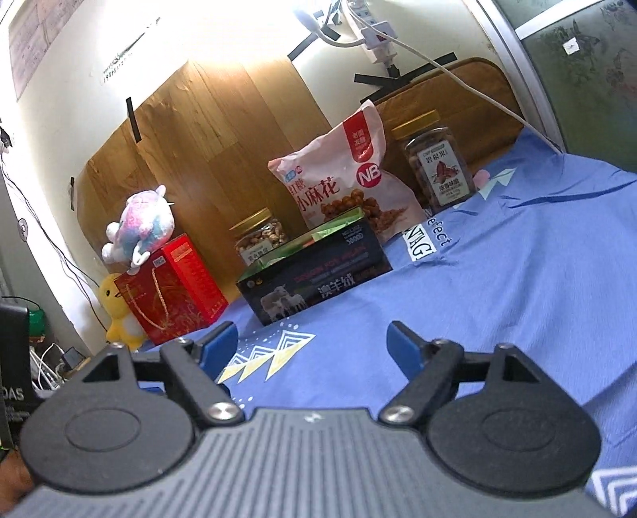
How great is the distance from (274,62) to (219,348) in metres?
0.59

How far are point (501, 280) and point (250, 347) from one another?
1.082ft

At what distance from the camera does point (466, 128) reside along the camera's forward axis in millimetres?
486

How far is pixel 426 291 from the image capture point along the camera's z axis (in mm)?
290

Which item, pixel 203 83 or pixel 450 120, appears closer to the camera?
pixel 450 120

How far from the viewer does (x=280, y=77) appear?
1.709 feet

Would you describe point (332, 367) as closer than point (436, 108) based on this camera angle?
Yes

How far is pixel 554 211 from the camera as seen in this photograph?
25.5 cm

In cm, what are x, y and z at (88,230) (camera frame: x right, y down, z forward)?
(-67.9, -7.9, 71.1)

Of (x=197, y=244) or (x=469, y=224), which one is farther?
(x=197, y=244)

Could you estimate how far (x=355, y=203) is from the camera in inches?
19.45

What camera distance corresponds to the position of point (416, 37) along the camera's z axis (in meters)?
0.45

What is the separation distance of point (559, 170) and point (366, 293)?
0.35 metres

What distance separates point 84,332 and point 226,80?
0.85 m

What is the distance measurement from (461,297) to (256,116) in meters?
0.51

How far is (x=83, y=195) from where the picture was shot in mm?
676

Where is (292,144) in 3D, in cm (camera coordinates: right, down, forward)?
(-3.9, -22.8, 57.0)

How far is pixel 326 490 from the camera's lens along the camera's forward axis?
35 millimetres

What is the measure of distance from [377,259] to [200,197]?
0.45 metres

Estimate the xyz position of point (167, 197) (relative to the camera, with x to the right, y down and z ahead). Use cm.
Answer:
(-35.0, -14.4, 65.1)

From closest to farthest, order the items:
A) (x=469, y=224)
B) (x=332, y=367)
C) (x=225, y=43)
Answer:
1. (x=332, y=367)
2. (x=469, y=224)
3. (x=225, y=43)

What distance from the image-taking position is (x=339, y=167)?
502 millimetres

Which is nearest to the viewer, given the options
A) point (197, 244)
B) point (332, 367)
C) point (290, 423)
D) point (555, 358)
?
point (290, 423)
